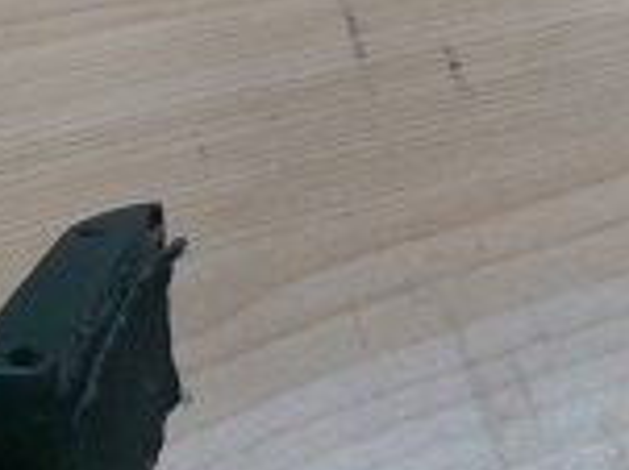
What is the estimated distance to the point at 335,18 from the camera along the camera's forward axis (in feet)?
0.75

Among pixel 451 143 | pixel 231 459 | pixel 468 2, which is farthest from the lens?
pixel 468 2

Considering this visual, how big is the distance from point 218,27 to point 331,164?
0.05 metres

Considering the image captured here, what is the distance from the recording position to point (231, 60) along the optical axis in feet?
0.74

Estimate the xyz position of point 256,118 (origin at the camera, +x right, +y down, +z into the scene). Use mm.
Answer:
(-14, -28, 216)

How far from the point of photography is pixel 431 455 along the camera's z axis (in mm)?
174

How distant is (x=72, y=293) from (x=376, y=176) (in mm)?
131

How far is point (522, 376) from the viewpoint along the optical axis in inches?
7.08

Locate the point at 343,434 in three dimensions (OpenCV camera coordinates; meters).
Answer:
(0.006, 0.039, 0.178)

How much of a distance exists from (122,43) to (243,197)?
0.192 ft

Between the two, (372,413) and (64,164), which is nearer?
(372,413)

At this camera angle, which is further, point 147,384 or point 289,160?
point 289,160

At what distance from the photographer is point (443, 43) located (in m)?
0.22

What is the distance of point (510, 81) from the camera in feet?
0.70

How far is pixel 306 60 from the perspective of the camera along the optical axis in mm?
223

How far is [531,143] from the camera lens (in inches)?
8.10

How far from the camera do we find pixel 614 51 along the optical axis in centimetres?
21.6

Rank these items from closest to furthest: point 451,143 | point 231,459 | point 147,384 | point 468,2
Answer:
point 147,384 < point 231,459 < point 451,143 < point 468,2

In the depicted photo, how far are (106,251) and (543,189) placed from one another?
0.13 metres

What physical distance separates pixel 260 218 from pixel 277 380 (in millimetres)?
39

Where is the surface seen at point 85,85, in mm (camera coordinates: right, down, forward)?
(-57, -38, 226)

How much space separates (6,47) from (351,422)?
0.13 meters

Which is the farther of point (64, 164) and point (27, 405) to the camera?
point (64, 164)
